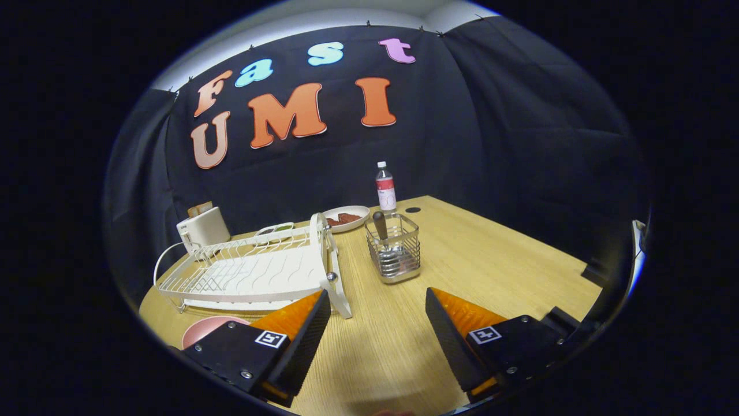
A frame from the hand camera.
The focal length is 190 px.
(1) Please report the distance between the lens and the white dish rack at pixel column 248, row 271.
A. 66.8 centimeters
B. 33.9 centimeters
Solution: B. 33.9 centimeters
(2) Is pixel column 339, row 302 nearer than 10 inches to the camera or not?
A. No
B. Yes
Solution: B. Yes
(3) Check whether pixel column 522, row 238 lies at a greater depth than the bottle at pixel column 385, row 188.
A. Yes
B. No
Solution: B. No
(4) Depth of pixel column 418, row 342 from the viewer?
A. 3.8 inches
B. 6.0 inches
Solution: B. 6.0 inches
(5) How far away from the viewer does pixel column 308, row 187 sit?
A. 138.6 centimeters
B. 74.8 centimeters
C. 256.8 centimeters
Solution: B. 74.8 centimeters
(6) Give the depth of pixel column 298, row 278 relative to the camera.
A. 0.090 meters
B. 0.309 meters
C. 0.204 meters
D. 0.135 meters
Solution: B. 0.309 meters
